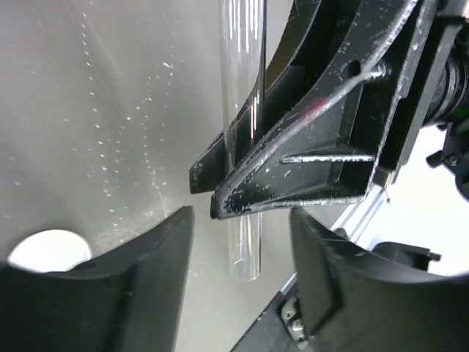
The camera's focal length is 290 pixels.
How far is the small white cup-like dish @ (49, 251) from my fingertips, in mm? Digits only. 164
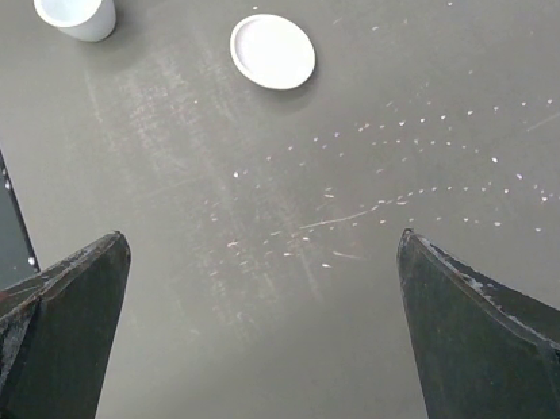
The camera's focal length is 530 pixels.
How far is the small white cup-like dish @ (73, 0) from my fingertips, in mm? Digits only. 258
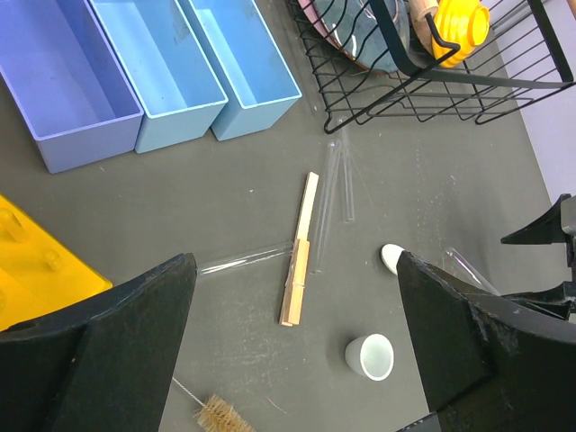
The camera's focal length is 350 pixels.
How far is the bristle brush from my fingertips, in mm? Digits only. 211
